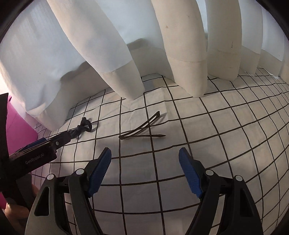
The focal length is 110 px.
Please report the distance between the lens and the hair clip @ column 122, row 137. I need it in inches. Roughly is fine. Reply in plain English.
=> Around 6 inches.
How far from the camera would you say the spot at column 156, row 143 is? I need it in inches. Roughly is fine. Reply in plain English.
=> About 6 inches from the camera.
What depth would a depth sensor at the camera report for the grid cloth @ column 198, row 144? I need it in inches. Roughly is fine. Reply in plain English.
=> It's 5 inches away.
What is the depth value of the spot at column 214, row 128? I need it in inches. Roughly is fine. Reply in plain English.
=> Estimated at 5 inches.
